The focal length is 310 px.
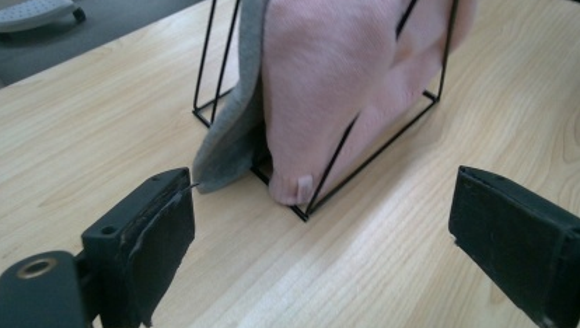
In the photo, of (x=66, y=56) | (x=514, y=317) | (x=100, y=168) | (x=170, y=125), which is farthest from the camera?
(x=66, y=56)

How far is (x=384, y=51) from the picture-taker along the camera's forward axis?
139mm

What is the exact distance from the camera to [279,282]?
20.8cm

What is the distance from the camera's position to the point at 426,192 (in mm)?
247

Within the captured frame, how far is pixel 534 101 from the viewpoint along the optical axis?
0.306 meters

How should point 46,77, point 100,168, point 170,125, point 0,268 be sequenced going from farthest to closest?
1. point 46,77
2. point 170,125
3. point 100,168
4. point 0,268

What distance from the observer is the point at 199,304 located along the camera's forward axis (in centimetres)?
20.1

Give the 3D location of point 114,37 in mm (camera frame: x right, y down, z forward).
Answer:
(-820, -591, 1405)

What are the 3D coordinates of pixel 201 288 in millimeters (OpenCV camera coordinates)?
(-61, 85, 207)

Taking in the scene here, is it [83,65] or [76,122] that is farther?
[83,65]

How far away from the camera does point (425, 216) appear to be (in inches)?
9.22

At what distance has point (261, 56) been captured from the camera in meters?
0.158

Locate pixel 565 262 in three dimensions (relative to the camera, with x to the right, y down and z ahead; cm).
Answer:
(5.6, 2.0, 6.2)

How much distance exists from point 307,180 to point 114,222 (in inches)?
6.00

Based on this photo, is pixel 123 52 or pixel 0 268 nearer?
pixel 0 268

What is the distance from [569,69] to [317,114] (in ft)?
1.147

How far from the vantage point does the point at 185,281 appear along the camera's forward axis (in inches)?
8.25

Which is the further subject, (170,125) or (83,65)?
(83,65)

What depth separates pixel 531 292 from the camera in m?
0.070

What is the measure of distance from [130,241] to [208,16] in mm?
415

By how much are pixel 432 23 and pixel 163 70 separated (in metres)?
0.277

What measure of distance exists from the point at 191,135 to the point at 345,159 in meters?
0.149

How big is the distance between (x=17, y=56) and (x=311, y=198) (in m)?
1.713
